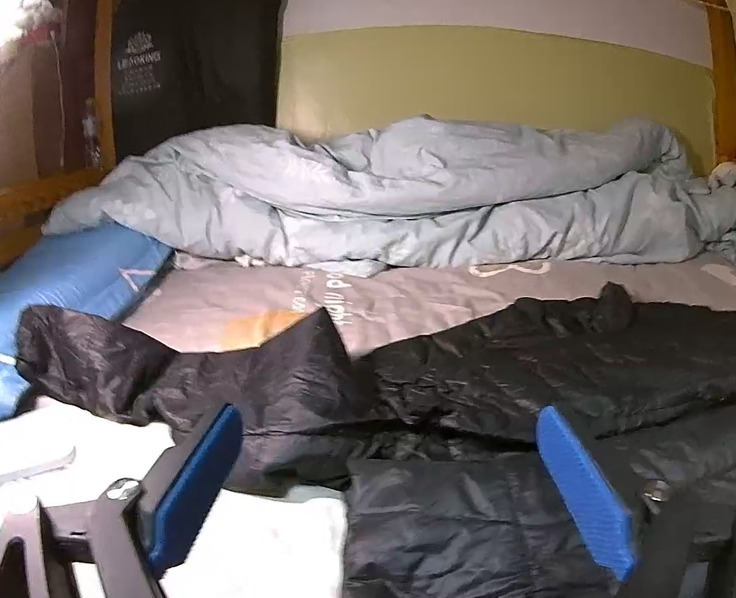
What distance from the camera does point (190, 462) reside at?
8.0 cm

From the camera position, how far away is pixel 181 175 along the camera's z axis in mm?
759

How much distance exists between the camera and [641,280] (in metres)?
0.613

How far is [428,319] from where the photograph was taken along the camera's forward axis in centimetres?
56.5

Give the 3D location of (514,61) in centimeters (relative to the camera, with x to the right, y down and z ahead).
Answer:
(39.8, -65.9, 92.9)

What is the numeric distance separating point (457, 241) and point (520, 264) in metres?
0.124

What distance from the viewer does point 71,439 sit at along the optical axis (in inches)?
11.86

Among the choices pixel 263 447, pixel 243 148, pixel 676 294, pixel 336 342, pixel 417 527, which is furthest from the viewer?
pixel 243 148

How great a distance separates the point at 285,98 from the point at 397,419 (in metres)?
0.976

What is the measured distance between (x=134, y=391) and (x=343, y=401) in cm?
22.8

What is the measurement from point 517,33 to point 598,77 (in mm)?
282

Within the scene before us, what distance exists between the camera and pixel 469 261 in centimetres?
71.6

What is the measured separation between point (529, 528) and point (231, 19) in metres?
1.171

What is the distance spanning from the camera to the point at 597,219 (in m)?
0.688

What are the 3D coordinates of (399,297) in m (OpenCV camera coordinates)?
(0.049, -0.003, 0.633)

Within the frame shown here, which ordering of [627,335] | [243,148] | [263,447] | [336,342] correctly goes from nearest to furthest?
[263,447] → [336,342] → [627,335] → [243,148]

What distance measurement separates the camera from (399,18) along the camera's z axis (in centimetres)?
90.3

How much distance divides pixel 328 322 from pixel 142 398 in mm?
207

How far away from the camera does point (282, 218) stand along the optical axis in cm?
75.5

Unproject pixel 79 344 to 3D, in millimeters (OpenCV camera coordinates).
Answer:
(-304, 48, 344)

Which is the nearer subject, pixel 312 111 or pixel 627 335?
pixel 627 335

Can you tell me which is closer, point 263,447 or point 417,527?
point 417,527

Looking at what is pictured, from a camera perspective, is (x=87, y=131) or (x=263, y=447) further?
(x=87, y=131)
